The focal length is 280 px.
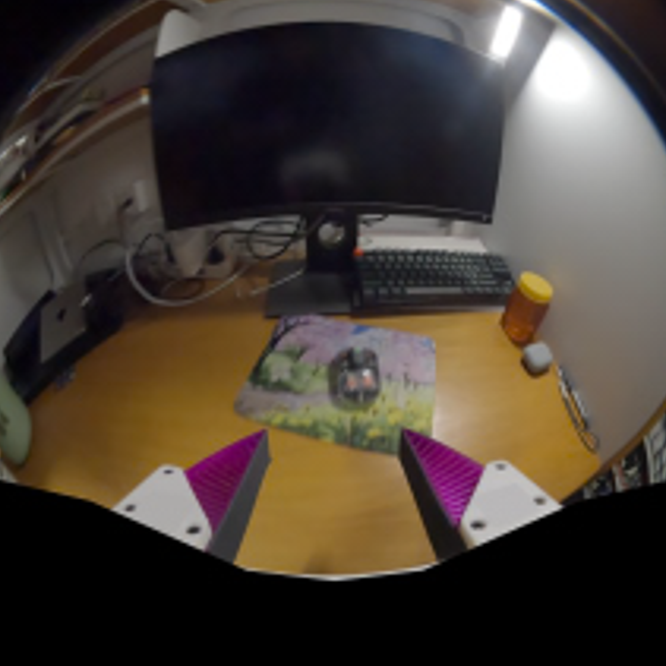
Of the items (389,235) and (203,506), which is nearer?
(203,506)

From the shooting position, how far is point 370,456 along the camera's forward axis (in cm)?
31.1

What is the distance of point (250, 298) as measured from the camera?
534 mm

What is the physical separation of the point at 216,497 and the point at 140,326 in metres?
0.528

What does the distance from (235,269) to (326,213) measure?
0.315m

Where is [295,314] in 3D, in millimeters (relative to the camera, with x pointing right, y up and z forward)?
(-67, 34, 485)

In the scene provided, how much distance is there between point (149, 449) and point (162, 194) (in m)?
0.379

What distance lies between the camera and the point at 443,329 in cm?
47.2

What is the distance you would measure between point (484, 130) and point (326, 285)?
0.420 meters

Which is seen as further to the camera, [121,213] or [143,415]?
[121,213]

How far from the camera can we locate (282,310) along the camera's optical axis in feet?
1.604

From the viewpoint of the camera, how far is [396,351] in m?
0.430

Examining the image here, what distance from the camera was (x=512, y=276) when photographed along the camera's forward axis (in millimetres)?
517

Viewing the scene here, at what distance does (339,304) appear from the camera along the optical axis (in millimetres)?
503

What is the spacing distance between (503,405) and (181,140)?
2.038 feet

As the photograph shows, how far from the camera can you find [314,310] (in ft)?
1.605

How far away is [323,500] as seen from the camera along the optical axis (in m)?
0.270

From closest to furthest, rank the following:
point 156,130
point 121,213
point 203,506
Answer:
point 203,506
point 156,130
point 121,213

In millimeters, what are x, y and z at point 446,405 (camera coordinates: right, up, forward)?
(161, -103, 360)

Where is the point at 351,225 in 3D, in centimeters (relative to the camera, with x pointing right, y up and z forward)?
(3.6, 20.6, 50.3)

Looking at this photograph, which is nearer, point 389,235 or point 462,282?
point 462,282

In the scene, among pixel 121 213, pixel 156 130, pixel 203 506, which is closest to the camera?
pixel 203 506

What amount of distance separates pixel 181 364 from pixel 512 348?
588mm
